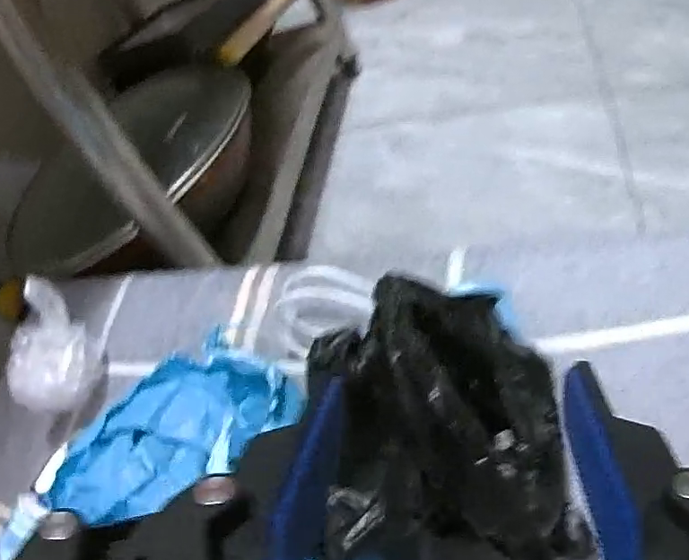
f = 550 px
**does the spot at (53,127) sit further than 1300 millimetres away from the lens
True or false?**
False.

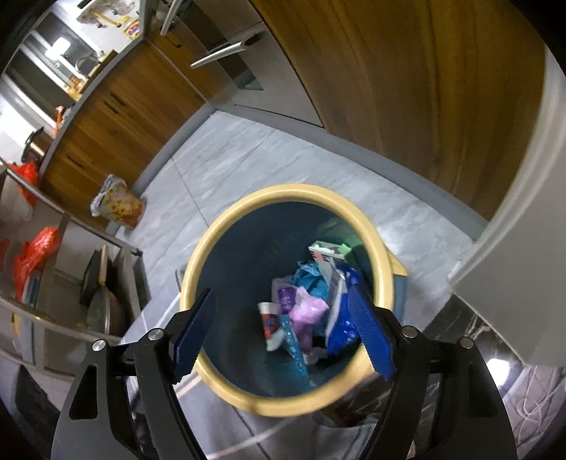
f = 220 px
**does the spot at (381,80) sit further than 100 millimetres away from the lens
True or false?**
True.

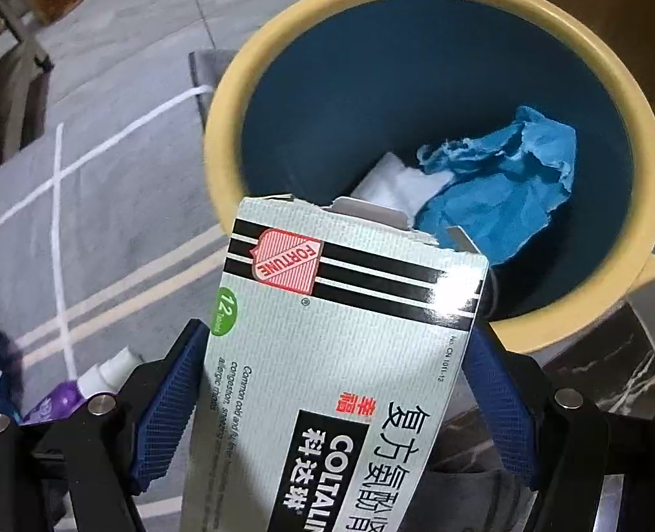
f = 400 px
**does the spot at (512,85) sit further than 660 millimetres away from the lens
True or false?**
False.

